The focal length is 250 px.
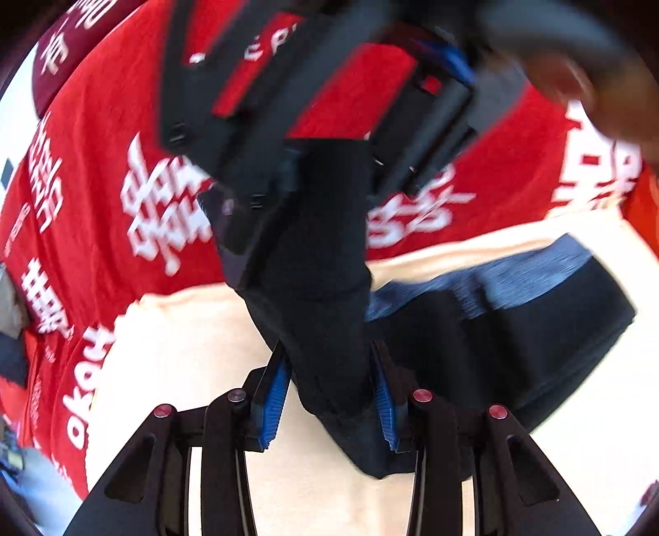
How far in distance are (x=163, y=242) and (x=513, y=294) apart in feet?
1.502

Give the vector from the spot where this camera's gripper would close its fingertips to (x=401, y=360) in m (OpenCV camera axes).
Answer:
(0.072, 0.045, 0.111)

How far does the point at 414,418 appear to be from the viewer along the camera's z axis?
0.071 m

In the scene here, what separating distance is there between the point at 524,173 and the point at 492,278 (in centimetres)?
16.0

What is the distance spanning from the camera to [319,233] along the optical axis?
70mm

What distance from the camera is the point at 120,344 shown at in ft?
1.127

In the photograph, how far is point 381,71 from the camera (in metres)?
0.215

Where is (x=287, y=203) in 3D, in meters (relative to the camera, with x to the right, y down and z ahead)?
(-0.012, -0.021, 0.065)

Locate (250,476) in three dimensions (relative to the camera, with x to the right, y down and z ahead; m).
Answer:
(-0.084, 0.203, 0.196)

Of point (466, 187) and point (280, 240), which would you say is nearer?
point (280, 240)

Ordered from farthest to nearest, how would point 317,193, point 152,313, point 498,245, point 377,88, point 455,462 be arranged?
1. point 152,313
2. point 498,245
3. point 377,88
4. point 317,193
5. point 455,462

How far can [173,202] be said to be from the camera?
28.6cm

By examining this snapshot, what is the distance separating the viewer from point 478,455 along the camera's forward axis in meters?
0.054

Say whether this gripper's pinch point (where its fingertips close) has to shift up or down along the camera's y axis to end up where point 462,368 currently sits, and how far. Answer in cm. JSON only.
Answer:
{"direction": "down", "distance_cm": 5.1}

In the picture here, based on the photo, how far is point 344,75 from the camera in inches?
8.88

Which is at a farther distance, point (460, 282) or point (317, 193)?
point (460, 282)

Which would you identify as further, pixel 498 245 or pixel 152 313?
pixel 152 313

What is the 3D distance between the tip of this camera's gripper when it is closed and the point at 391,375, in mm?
46

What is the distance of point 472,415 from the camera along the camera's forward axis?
0.215 feet

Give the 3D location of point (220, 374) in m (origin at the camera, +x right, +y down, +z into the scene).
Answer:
(-0.139, 0.118, 0.282)

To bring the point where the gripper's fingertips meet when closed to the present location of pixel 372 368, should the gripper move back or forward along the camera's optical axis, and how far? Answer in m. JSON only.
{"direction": "back", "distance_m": 0.026}

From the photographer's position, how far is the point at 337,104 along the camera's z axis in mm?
249

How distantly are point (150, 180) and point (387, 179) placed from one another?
34.6cm

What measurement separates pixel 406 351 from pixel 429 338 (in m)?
0.027

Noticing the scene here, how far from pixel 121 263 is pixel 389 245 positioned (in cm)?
43.4

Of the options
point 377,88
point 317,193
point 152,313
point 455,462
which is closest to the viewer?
point 455,462

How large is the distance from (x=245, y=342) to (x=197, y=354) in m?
0.078
